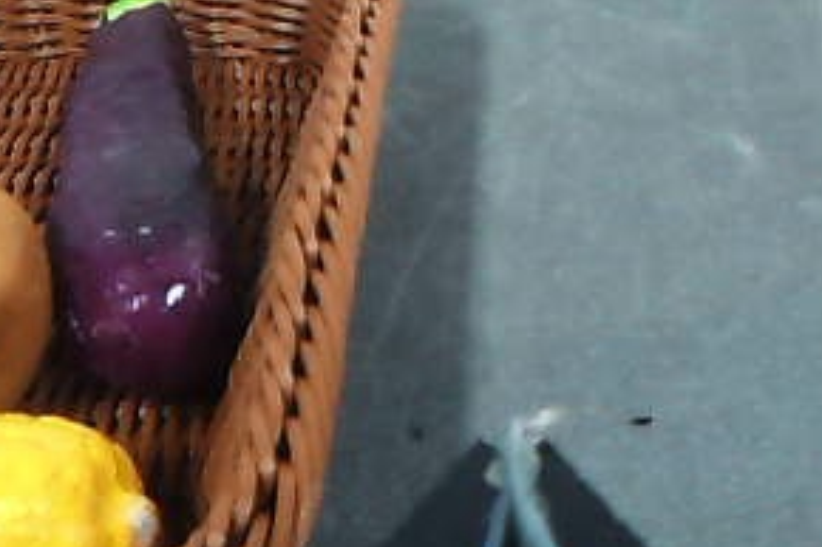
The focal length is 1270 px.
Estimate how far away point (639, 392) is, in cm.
30.4
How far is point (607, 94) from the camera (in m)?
0.41
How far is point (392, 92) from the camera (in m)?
0.41
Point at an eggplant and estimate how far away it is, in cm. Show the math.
Position in the image: (137, 225)
Endpoints: (53, 201), (207, 177)
Size in the image = sqrt((207 - 53)**2 + (201 - 177)**2) = 156 px
Actual size ~ 3.4 cm
Distance from the camera = focal length * actual size / size in the image = 1270 * 3.4 / 156 = 27.7 cm
